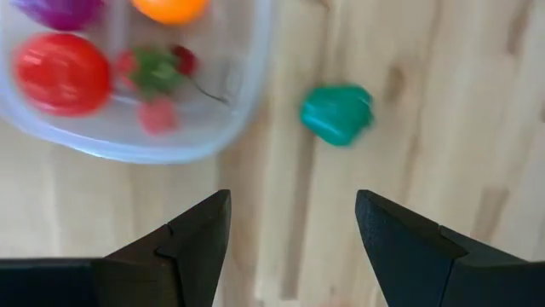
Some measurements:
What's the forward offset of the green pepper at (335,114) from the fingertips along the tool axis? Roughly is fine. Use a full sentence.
For the fingertips to be even with the green pepper at (335,114), the arm must advance 4 in.
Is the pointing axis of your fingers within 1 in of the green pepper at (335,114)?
no
